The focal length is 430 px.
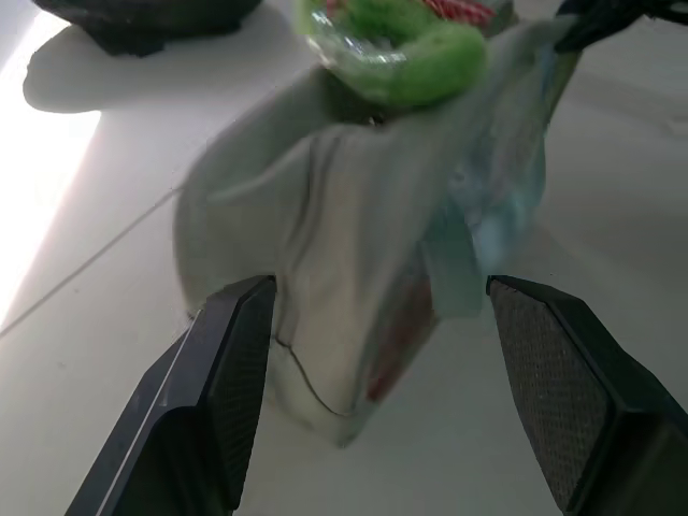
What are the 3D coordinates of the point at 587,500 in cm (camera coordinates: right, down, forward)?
(3.8, 3.7, 6.5)

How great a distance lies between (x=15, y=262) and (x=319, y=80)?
0.249 metres

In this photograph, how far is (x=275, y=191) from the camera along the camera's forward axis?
0.127 metres

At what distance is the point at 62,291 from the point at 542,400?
28.0 centimetres

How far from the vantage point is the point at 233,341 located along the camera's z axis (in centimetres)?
7.0

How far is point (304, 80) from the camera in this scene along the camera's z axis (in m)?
0.141

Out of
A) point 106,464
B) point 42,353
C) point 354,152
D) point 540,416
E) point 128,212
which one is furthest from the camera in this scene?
point 128,212

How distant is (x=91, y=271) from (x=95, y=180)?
3.27 inches

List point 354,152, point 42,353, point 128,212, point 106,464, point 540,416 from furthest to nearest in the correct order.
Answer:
point 128,212, point 42,353, point 354,152, point 540,416, point 106,464

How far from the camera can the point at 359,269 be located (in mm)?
128

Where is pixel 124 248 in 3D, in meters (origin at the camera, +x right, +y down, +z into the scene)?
(-0.147, -0.007, 0.283)

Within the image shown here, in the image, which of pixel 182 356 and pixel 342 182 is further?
pixel 342 182

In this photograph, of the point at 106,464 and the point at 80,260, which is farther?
the point at 80,260

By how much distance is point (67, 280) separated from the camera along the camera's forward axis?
26.6 cm

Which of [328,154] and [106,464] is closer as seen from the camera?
[106,464]

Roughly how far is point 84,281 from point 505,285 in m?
0.264

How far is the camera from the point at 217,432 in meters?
0.062

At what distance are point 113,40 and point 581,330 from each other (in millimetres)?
473

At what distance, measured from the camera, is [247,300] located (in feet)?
0.264

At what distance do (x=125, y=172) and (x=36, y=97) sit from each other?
0.134 m

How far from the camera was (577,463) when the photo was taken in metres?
0.066

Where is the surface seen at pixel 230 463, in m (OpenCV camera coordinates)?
(-0.018, 0.033, 0.067)

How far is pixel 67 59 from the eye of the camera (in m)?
0.396
